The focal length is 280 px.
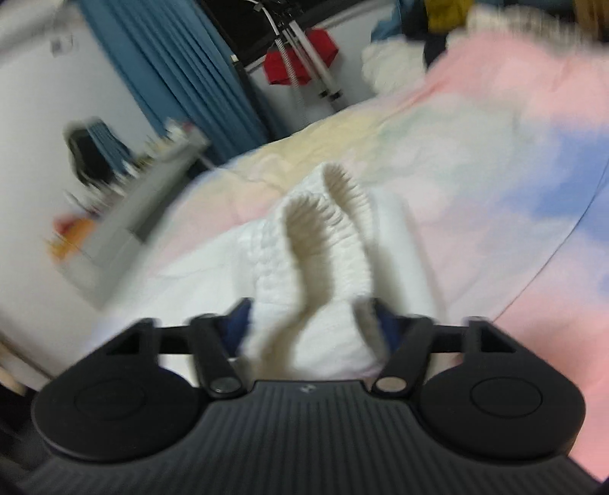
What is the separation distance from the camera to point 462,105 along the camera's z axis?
0.309 meters

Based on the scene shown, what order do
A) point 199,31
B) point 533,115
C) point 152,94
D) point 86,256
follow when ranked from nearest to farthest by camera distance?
point 533,115 < point 86,256 < point 199,31 < point 152,94

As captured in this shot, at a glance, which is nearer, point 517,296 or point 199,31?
point 517,296

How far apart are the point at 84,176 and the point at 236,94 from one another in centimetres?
114.0

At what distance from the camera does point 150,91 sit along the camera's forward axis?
1.685 metres

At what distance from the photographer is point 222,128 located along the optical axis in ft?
5.901

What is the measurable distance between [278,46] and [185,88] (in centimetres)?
87.7

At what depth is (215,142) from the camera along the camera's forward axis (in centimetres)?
188.6

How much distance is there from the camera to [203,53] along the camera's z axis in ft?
4.667

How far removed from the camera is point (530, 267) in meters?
0.155

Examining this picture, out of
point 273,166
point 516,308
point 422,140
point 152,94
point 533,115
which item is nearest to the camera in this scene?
point 516,308

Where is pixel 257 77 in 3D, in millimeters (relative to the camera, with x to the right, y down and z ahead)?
(-321, -987, 1527)

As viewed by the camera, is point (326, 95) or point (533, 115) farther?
point (326, 95)

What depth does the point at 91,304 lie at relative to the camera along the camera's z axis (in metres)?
1.006

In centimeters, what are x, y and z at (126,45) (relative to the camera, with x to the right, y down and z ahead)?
(-136.6, -143.6, 141.0)

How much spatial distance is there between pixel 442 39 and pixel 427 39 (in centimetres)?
9.1

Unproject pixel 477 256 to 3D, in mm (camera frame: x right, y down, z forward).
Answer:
(126, 13, 190)

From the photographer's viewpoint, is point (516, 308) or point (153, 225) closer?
point (516, 308)

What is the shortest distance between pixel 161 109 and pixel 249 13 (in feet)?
3.178

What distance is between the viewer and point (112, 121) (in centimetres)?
159.8

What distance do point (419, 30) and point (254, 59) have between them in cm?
107.2

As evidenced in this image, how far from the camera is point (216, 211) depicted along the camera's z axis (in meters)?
0.498

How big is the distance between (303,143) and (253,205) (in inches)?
6.15
